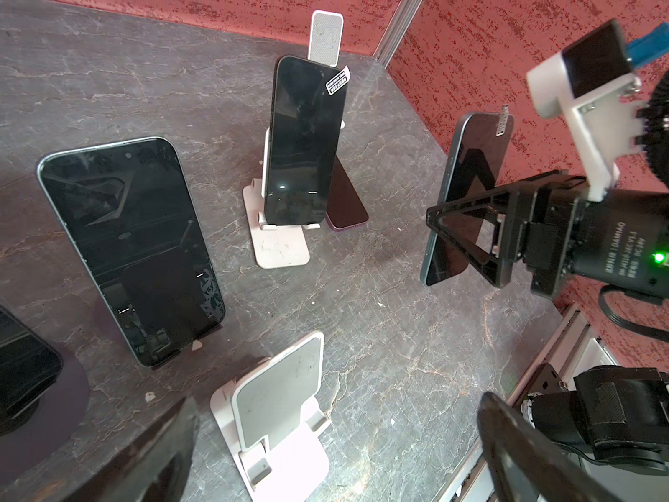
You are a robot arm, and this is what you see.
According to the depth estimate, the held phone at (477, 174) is 23.7 cm from the camera.
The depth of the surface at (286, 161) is 27.6 cm.
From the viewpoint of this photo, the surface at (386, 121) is 60.0 cm away.
